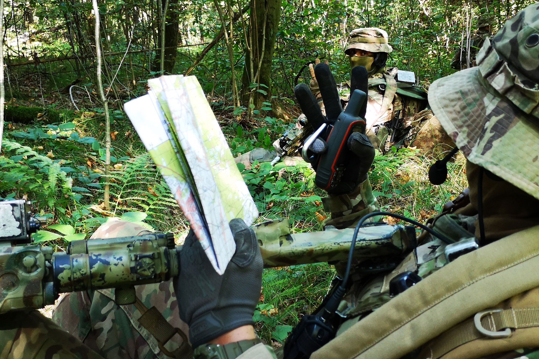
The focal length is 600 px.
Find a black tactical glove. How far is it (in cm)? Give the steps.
Pixel: (325, 146)
Edges: (326, 64), (343, 192)
Apparent size = sqrt((343 - 326)**2 + (192 - 64)**2) = 129 px
Real size ~ 25.2 cm
Distance = focal length * real size / apparent size = 600 * 25.2 / 129 = 117.2 cm
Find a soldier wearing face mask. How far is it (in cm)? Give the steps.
Pixel: (386, 91)
Edges: (363, 27), (406, 144)
Apparent size = sqrt((406 - 363)**2 + (144 - 27)**2) = 125 px
Real size ~ 66.8 cm
Distance = focal length * real size / apparent size = 600 * 66.8 / 125 = 320.6 cm
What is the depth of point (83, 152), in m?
2.253
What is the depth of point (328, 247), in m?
1.049
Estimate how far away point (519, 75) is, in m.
0.880
